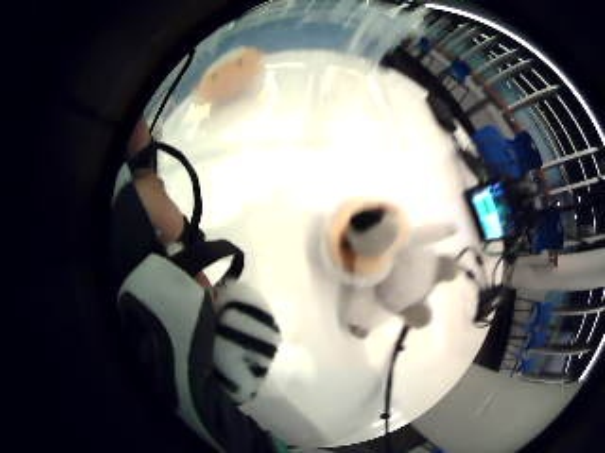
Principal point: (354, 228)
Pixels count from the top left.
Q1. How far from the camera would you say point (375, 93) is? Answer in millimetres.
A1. 248 mm.

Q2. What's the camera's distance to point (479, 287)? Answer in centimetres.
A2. 25.6 cm.

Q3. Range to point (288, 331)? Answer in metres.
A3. 0.130 m.

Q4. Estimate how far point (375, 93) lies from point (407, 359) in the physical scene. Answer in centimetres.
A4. 50.0 cm.

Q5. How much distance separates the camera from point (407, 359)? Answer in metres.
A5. 0.169 m.

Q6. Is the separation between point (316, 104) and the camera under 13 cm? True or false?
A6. False.

